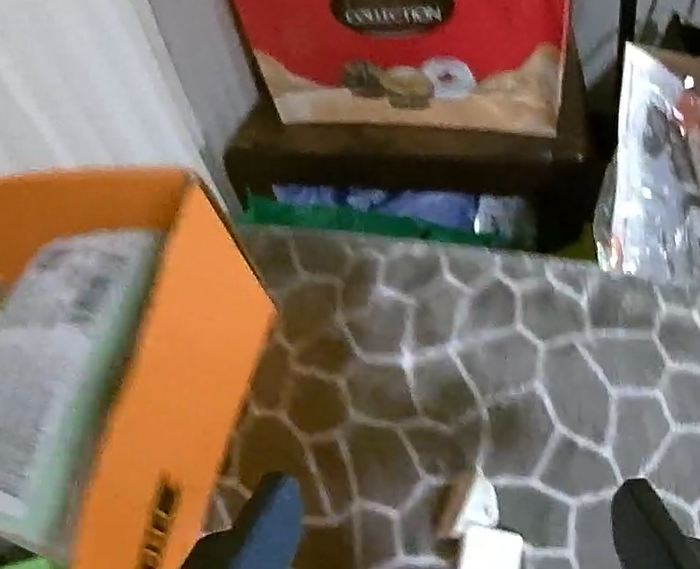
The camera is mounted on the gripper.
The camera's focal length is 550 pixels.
depth of pixel (428, 446)
Measure in cm. Number only. Answer: 21.3
I'd like to know the distance between pixel (420, 205) and pixel (519, 280). Measure in cm. Number only. Answer: 45.5
When you look at this picture and think about how far things are from the camera, which would you say is nearer, pixel (663, 288) or pixel (288, 98)? Answer: pixel (663, 288)
Can you see whether pixel (533, 462) or pixel (519, 280) is farther from the camera? Answer: pixel (519, 280)
i need the depth for pixel (420, 205)
Measure in cm. Number only. Answer: 68.9
